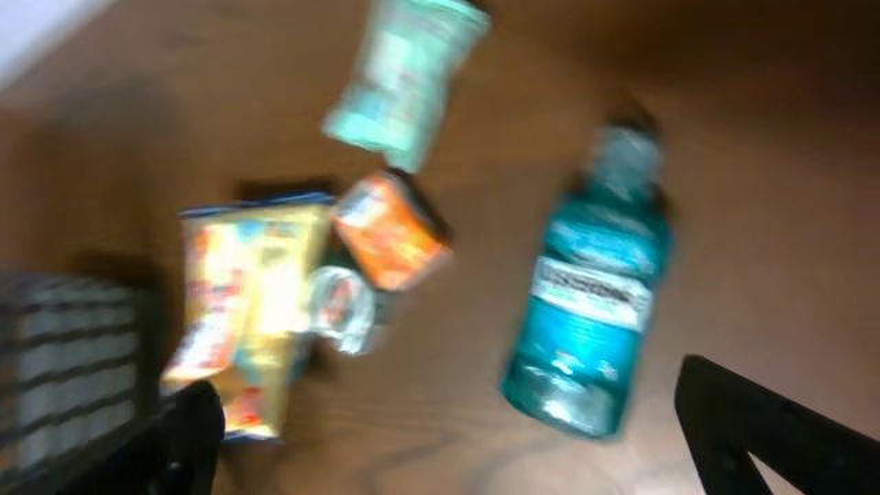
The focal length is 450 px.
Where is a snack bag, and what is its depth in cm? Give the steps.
Pixel: (255, 242)
Edges: (226, 430), (258, 204)
Size in pixels = sqrt((258 - 226)**2 + (430 - 204)**2) = 228 px
Actual size ~ 17.4 cm
Depth = focal length * actual size / size in pixels = 450 * 17.4 / 228 = 34.3 cm
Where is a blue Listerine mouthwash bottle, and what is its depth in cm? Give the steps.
Pixel: (567, 385)
Edges: (555, 426), (640, 124)
Size in pixels = sqrt((640 - 555)**2 + (426 - 124)**2) = 314 px
Actual size ~ 18.7 cm
Depth = focal length * actual size / size in pixels = 450 * 18.7 / 314 = 26.8 cm
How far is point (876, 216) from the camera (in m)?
0.221
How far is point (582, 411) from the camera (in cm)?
25.2
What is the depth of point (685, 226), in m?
0.259
